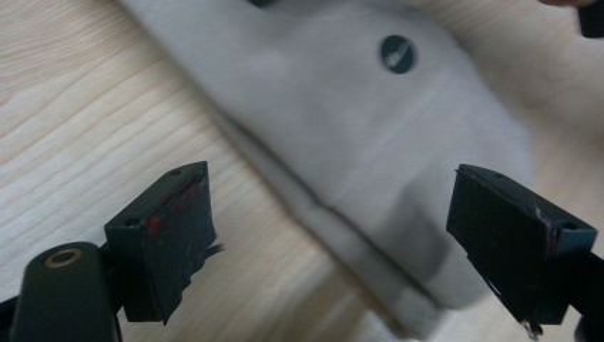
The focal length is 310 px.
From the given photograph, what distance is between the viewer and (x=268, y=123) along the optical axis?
10.4 cm

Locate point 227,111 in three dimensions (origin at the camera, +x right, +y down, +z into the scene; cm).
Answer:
(-2.7, -2.2, 11.3)

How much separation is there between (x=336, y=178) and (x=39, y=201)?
98 millimetres

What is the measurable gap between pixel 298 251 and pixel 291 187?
0.023m

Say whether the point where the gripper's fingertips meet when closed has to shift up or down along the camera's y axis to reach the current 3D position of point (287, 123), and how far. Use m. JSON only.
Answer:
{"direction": "up", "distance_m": 0.024}

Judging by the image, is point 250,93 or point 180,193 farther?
point 250,93

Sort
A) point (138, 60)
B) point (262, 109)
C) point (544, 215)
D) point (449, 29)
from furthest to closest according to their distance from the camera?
point (449, 29) > point (138, 60) > point (262, 109) > point (544, 215)

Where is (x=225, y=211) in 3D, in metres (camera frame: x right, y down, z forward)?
(-0.027, 0.014, 0.109)

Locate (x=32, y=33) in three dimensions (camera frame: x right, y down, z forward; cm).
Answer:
(-10.6, -5.4, 12.0)

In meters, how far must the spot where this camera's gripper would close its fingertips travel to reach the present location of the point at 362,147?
0.020

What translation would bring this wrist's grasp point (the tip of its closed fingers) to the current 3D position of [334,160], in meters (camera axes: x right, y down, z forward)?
(0.002, -0.011, -0.002)

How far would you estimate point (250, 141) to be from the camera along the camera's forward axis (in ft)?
0.385

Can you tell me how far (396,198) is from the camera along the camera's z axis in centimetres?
10.1

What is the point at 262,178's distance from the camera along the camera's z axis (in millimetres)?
117

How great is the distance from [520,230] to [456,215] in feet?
0.078

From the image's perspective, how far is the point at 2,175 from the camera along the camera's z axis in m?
0.099

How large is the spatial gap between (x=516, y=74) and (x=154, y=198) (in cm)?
19.2

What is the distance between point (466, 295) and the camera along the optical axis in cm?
9.9

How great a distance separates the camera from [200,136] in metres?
0.118

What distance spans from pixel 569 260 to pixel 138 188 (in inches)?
4.66

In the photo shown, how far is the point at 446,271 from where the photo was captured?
3.83 inches

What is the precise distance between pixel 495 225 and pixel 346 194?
0.142ft

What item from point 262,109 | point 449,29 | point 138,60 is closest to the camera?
point 262,109

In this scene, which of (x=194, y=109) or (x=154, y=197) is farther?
(x=194, y=109)

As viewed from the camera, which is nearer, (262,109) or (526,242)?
(526,242)

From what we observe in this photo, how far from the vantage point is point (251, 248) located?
0.106m

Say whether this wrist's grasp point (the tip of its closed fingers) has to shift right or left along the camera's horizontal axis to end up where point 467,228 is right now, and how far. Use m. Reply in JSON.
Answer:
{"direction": "right", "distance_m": 0.037}
